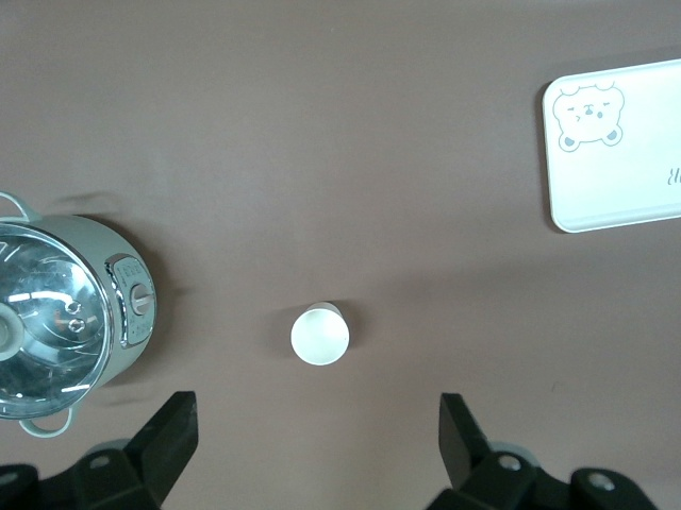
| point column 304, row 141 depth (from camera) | 592 millimetres |
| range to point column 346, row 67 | 579 millimetres |
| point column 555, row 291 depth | 623 millimetres |
